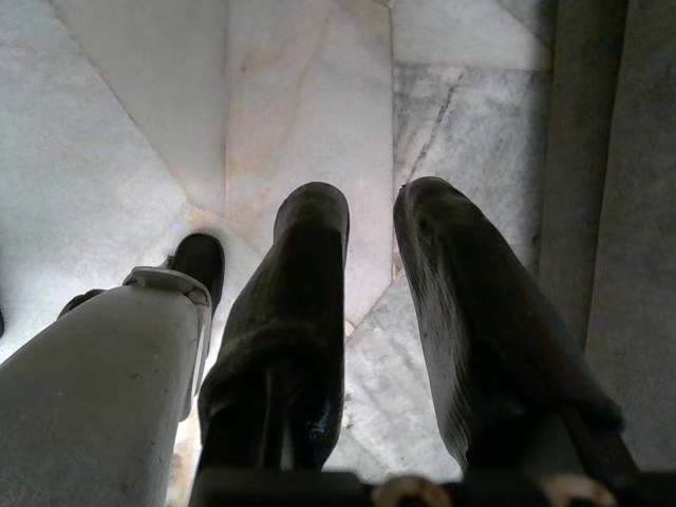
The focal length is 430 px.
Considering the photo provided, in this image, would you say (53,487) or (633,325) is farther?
(633,325)

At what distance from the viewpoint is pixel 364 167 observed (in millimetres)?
641

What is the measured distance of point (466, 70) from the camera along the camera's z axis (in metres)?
0.668

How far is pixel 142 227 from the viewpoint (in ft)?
1.939

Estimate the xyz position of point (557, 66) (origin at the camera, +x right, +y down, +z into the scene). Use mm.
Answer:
(310, -259, 608)

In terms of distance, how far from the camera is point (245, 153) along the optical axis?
23.92 inches

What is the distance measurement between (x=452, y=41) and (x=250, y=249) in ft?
1.448

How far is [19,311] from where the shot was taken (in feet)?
1.866

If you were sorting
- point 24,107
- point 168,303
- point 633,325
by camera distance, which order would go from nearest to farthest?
1. point 168,303
2. point 633,325
3. point 24,107

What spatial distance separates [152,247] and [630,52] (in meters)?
0.611

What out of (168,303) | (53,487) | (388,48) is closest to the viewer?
(53,487)

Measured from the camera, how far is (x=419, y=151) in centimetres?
65.8

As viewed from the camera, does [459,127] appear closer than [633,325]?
No

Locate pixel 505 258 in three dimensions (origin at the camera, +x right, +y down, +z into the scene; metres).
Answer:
(0.028, 0.002, 0.072)

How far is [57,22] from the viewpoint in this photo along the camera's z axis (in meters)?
0.552

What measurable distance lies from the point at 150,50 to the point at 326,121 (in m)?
0.255

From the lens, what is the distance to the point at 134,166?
22.96 inches

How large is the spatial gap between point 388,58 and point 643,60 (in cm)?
32.9

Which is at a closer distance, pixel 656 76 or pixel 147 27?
pixel 656 76

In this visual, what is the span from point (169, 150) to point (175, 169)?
2.7 cm

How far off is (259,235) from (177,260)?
4.56 inches

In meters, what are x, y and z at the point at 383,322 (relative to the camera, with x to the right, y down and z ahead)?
(0.075, 0.124, 0.713)

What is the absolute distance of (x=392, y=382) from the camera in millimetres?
742
